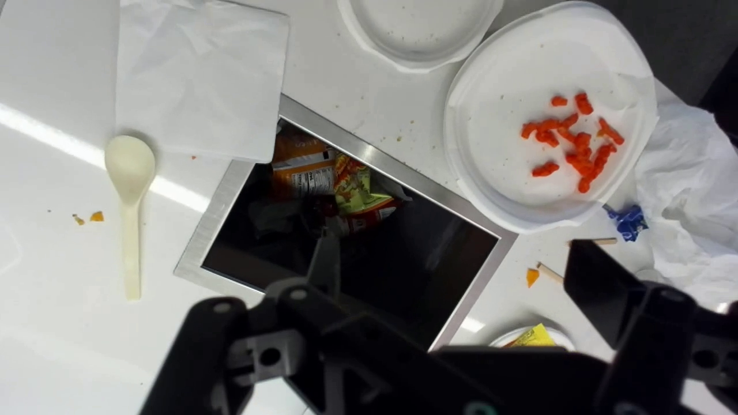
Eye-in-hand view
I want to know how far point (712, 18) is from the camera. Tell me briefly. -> Approximately 55.1 inches.
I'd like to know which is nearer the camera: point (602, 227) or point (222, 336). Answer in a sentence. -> Point (222, 336) is in front.
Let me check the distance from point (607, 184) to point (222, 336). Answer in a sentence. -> That's roughly 17.7 inches.
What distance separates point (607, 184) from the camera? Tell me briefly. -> About 17.4 inches from the camera.
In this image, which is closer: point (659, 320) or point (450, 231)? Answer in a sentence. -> Point (659, 320) is closer to the camera.
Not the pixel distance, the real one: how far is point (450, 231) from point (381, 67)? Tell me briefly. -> approx 6.9 inches
